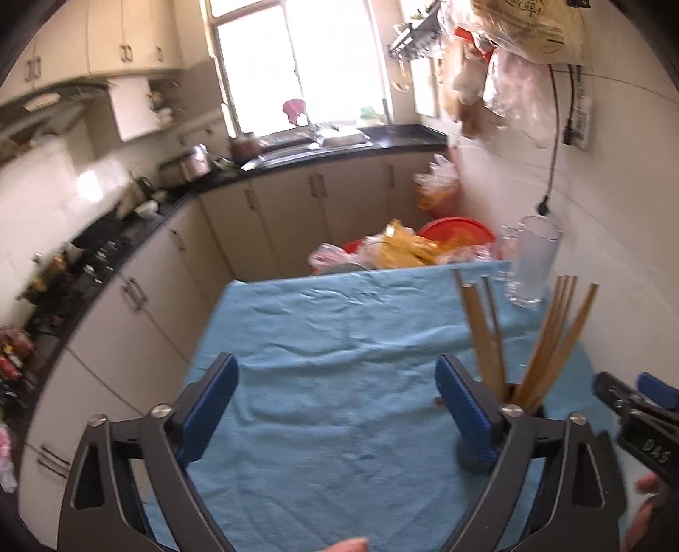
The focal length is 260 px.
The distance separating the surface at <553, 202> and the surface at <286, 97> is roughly 177.0 centimetres.
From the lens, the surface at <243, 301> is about 52.7 centimetres away.
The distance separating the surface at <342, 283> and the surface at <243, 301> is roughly 21.2 centimetres.
